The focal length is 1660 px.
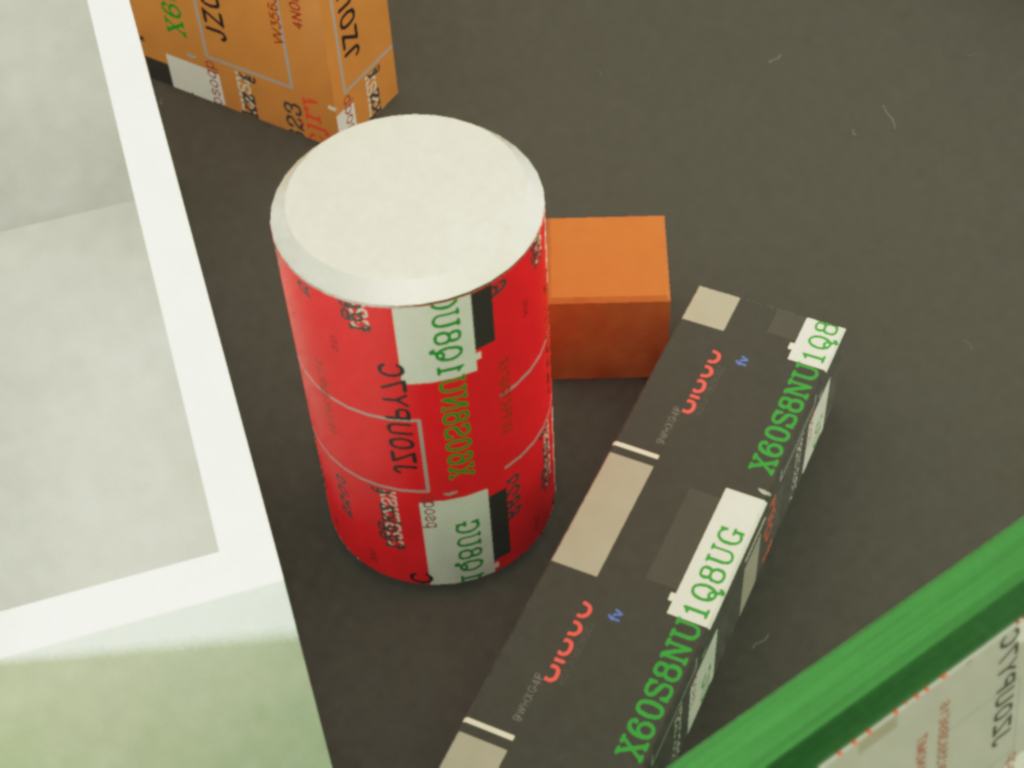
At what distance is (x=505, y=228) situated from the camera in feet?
1.272

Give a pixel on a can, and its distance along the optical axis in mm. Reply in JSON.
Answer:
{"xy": [423, 342], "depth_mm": 388}

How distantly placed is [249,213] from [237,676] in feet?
1.030

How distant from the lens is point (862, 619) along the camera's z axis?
45.6 cm

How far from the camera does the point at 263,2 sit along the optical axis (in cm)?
55.9

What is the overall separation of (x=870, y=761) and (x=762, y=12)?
459 mm

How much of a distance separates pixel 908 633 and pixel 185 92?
459 mm

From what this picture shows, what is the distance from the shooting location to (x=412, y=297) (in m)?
0.378

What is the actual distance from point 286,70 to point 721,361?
201mm

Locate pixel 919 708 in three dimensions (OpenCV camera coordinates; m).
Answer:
(0.054, 0.043, 0.222)

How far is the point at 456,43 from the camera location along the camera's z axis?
63.1 centimetres

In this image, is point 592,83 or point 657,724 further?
point 592,83

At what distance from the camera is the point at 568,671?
410 millimetres

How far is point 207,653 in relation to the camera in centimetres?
27.5

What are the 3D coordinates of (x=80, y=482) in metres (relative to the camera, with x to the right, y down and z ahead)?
(-0.128, 0.029, 0.495)

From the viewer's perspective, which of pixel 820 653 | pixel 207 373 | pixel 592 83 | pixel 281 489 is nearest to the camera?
pixel 207 373

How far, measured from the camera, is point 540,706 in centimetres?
40.4

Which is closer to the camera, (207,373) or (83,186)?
(207,373)
